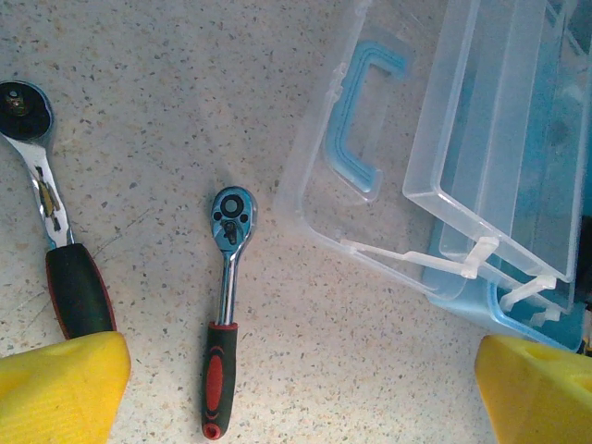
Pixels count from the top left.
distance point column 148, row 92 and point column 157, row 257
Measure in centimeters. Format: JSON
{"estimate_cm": 9.9}
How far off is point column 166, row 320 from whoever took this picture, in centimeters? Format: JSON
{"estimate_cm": 21.2}
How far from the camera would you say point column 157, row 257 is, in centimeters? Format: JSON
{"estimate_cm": 21.2}
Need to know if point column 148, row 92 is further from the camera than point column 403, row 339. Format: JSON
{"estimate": false}
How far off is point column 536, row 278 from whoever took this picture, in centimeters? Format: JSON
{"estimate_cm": 20.5}
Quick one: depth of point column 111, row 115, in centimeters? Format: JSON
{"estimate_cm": 20.4}
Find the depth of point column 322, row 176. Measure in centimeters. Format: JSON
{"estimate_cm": 27.8}
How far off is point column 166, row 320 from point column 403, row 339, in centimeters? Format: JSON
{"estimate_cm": 20.1}
